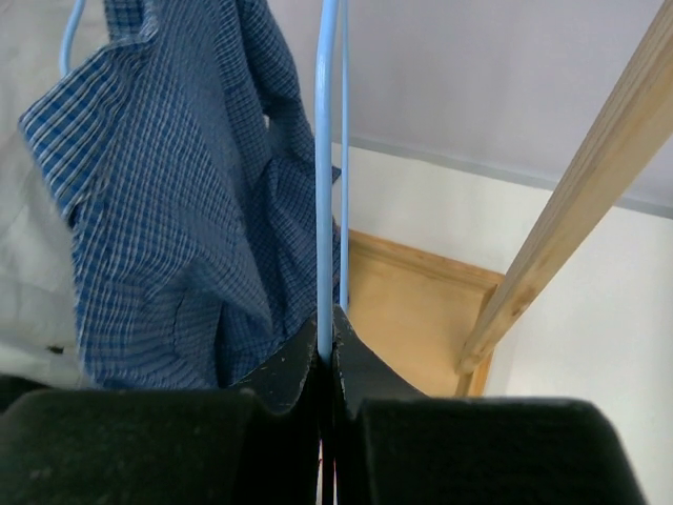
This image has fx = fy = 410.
What's the distance to the point at (260, 97) from the camera position? (Unit: millimeters) Digits only.
515
does the point at (253, 317) exceed 180mm in distance from the camera
(Y/N)
Y.
Please estimate how far the point at (253, 317) lies from the point at (571, 378). (Unit: millimeters) Digits only.
421
How far back from the lens is the point at (392, 209)? (Unit: millimeters) Digits only.
694
From where this photo was taken, how far away is the point at (650, 326)? (Unit: millimeters) Digits only.
559
